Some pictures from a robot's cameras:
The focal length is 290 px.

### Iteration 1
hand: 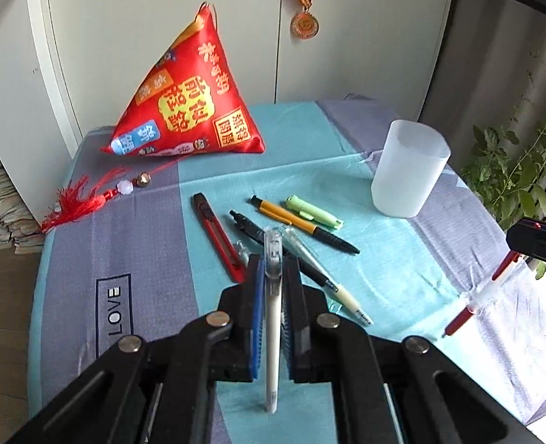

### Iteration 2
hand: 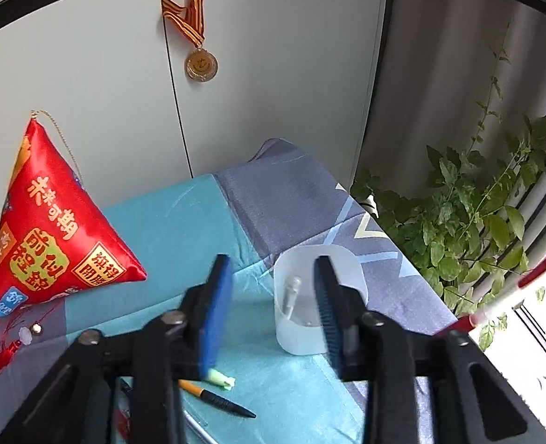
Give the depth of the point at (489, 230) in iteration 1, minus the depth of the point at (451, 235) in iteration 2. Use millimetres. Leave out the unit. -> -173
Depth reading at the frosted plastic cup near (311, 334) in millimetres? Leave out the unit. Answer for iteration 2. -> 199
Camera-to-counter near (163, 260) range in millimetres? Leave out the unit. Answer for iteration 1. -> 267
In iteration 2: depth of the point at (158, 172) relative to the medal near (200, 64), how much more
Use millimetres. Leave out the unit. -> 143
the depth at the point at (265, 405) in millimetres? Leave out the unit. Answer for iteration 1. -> 184
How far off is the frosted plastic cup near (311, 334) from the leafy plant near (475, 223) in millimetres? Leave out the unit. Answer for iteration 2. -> 492
